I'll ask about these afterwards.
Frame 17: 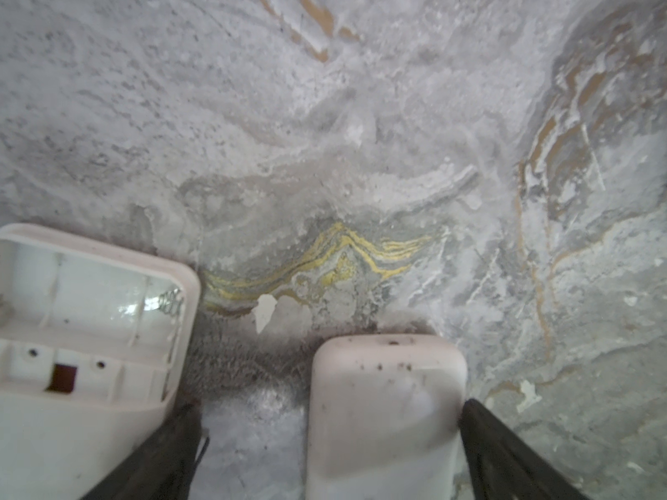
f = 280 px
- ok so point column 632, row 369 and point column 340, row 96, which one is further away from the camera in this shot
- Point column 632, row 369.
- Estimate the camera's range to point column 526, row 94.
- About 0.102 m.
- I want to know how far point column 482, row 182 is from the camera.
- About 0.104 m.
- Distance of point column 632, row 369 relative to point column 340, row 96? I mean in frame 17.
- About 0.173 m.
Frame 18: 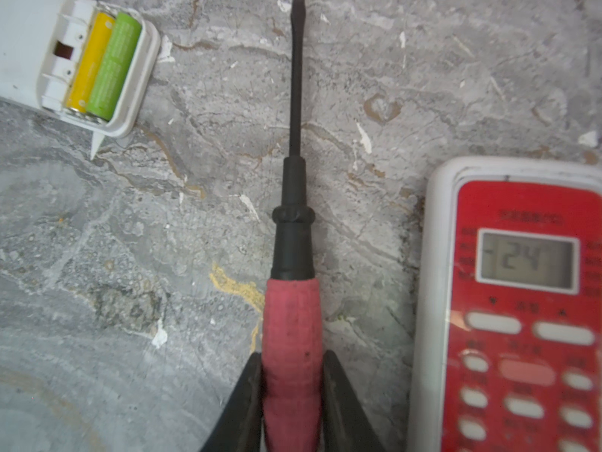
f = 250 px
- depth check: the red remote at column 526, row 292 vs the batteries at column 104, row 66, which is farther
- The batteries.
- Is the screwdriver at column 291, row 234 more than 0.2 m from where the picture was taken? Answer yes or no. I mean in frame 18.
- No.
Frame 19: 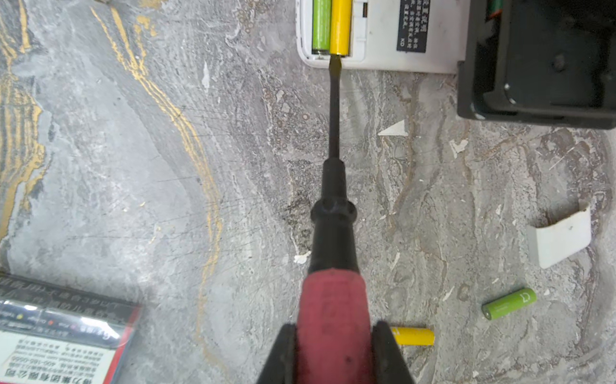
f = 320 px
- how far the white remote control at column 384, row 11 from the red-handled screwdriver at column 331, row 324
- About 0.140 m.
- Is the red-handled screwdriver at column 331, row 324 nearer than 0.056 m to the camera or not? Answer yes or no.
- No.
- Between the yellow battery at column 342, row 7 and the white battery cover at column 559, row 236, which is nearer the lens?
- The yellow battery.
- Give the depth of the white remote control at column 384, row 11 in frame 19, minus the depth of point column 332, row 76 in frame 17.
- 0.064 m.
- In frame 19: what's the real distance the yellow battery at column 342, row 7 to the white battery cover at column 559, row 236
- About 0.224 m.
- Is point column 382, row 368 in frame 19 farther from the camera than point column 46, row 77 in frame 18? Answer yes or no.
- No.
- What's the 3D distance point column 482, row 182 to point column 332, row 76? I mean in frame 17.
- About 0.063 m.
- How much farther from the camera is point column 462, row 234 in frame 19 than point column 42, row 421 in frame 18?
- 0.116 m.
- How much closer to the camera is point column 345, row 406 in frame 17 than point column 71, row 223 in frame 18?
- 0.029 m.
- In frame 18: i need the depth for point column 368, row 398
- About 0.098 m.
